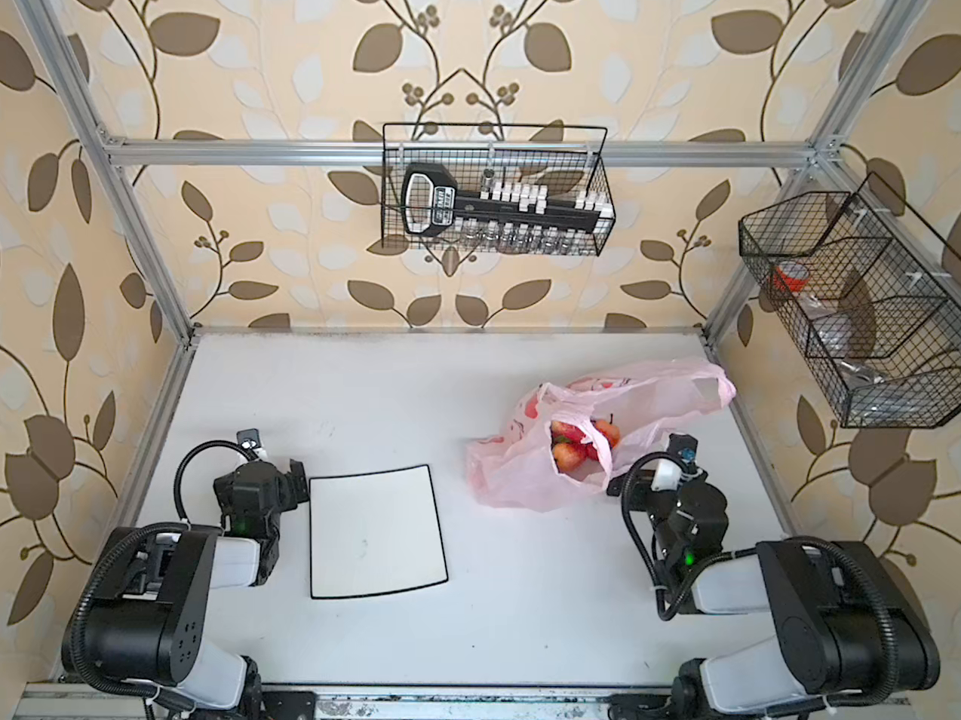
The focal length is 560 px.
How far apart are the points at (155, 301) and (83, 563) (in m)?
0.537
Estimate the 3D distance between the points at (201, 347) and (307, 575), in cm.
58.9
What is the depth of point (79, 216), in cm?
91.8
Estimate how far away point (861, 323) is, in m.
0.806
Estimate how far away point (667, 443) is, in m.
0.801
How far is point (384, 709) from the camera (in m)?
0.765
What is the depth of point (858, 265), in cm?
81.5
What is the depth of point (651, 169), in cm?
97.8
